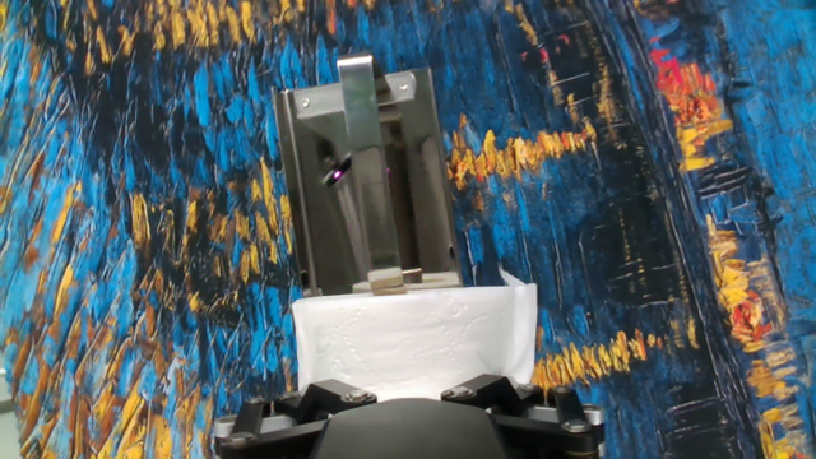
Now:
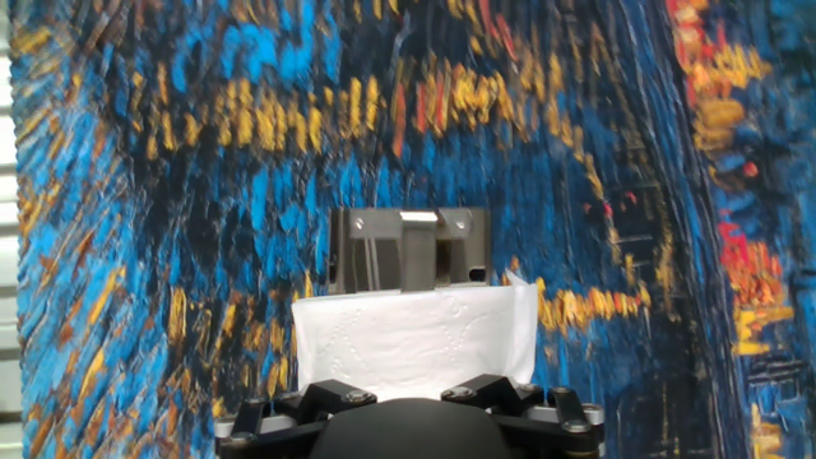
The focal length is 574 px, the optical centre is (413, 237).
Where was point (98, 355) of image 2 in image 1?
[67, 270]
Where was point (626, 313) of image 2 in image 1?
[574, 148]
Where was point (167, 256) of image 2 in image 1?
[120, 165]
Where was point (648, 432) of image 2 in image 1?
[612, 258]
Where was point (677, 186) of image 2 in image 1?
[606, 22]
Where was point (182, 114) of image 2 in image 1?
[114, 26]
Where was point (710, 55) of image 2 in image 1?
out of view
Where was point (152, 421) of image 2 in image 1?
[131, 325]
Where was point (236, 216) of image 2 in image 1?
[182, 115]
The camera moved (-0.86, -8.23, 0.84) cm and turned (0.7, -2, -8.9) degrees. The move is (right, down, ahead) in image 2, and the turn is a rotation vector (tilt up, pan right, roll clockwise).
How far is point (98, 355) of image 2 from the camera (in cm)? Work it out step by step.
Match in image 1: (67, 270)
Lens distortion: small
With the camera's turn undone = (67, 270) rotated by (-0.7, 2, 8.9) degrees = (92, 225)
Disparity in y = 225 − 355 = -130 px
Pixels from centre = 225 − 237 = -12 px
Depth = (focal length × move down − pixels from centre × move ahead) ÷ disparity = (574 × (-8.23) − (-12) × 0.84) ÷ (-130) = (-4724.02 − (-10.08)) ÷ (-130) = -4713.94 ÷ (-130) = 36.3 cm
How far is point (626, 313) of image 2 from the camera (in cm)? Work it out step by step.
Match in image 1: (574, 148)
Lens distortion: small
With the camera's turn undone = (574, 148) rotated by (-0.7, 2, 8.9) degrees = (607, 182)
Disparity in y = 182 − 313 = -131 px
Pixels from centre = 182 − 237 = -55 px
Depth = (focal length × move down − pixels from centre × move ahead) ÷ disparity = (574 × (-8.23) − (-55) × 0.84) ÷ (-131) = (-4724.02 − (-46.2)) ÷ (-131) = -4677.82 ÷ (-131) = 35.7 cm
